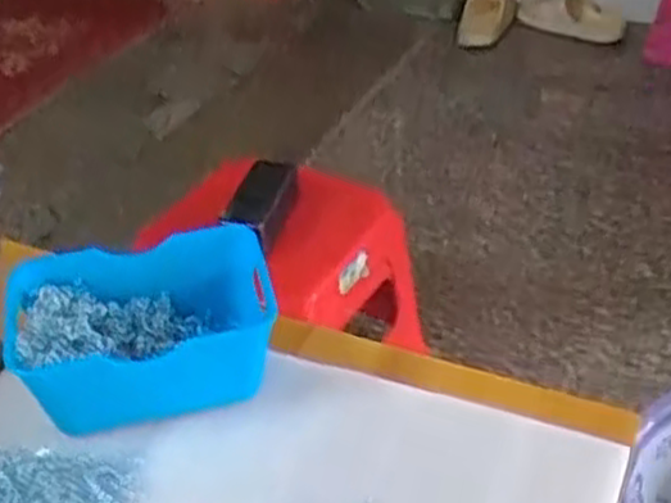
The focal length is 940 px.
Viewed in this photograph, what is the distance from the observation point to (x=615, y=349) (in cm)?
130.6

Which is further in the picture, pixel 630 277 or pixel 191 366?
pixel 630 277

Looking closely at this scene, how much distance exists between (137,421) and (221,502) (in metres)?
0.074

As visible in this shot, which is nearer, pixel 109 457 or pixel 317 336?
pixel 109 457

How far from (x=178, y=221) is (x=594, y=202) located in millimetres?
710

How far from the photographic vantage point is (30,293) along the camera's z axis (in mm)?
560

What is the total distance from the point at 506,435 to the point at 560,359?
80.2 cm

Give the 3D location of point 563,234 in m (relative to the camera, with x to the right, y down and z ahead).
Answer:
(0.365, -0.028, 1.503)

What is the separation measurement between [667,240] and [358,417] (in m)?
1.049

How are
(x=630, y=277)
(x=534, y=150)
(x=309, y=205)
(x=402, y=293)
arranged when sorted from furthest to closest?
1. (x=534, y=150)
2. (x=630, y=277)
3. (x=402, y=293)
4. (x=309, y=205)

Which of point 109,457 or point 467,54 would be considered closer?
point 109,457

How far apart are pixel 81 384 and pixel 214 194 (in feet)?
2.167

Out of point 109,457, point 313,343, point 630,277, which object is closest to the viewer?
point 109,457

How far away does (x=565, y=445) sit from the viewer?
518mm

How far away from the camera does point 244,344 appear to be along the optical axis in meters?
0.531

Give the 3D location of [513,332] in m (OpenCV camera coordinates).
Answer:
(0.254, 0.116, 1.337)

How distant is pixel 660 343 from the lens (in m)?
1.322

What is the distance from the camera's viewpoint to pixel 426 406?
21.50 inches

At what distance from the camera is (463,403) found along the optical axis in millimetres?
537

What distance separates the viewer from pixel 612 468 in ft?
1.649

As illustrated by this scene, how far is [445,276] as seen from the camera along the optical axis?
143.5 centimetres

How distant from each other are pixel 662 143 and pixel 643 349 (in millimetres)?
457

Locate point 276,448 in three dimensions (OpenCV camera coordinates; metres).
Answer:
(-0.034, 0.113, 0.535)
